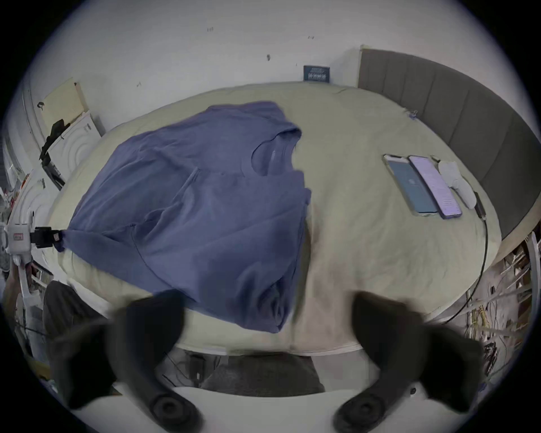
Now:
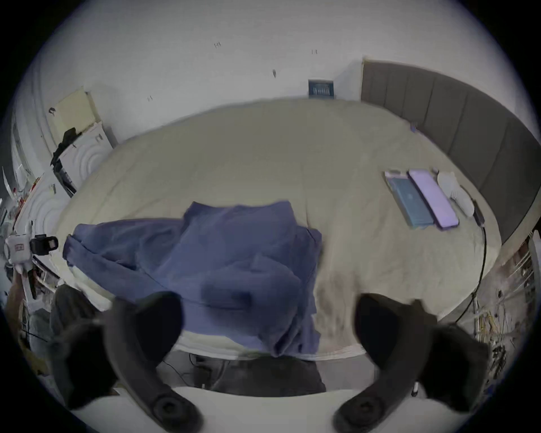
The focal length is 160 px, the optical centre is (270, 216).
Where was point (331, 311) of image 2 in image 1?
[330, 305]
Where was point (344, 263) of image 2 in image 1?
[343, 252]
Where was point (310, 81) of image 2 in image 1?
[305, 67]
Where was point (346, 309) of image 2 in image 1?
[345, 303]
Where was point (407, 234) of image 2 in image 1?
[409, 222]
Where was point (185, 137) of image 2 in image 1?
[174, 121]
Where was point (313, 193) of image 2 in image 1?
[308, 175]
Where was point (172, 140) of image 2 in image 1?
[160, 125]
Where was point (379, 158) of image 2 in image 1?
[378, 143]
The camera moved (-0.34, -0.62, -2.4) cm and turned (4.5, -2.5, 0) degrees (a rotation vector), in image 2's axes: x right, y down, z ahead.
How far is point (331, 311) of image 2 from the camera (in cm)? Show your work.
In image 1: (330, 305)
Lens distortion: too large to triangulate
Depth ≈ 15.3 cm
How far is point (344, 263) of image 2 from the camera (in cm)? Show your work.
In image 1: (343, 252)
Lens distortion: too large to triangulate
Depth ≈ 18.4 cm
